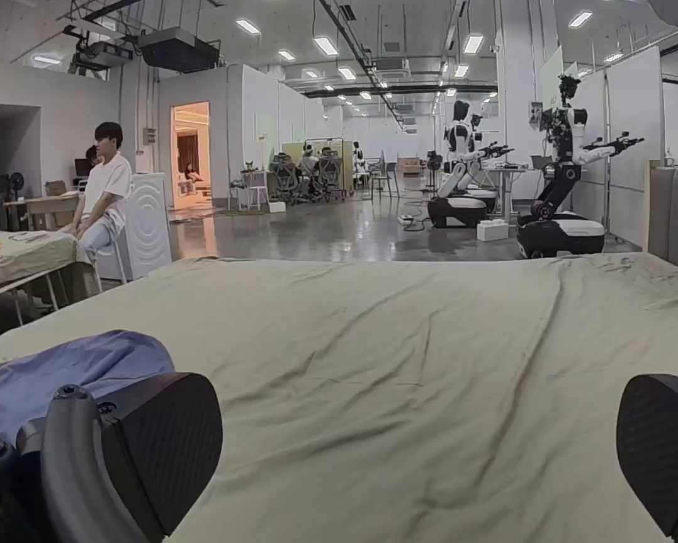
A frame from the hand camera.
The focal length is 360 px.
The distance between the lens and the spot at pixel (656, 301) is 0.67 metres.
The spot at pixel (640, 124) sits 2.06 metres from the camera.
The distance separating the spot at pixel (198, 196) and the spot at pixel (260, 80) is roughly 3.02 metres.
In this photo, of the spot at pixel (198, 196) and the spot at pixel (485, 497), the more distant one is the spot at pixel (198, 196).
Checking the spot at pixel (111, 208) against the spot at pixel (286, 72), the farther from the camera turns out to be the spot at pixel (286, 72).
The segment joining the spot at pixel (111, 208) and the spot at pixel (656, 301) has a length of 2.79 metres.
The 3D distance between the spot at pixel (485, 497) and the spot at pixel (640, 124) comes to 3.24 metres.
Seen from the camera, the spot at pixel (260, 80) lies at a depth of 7.42 metres.
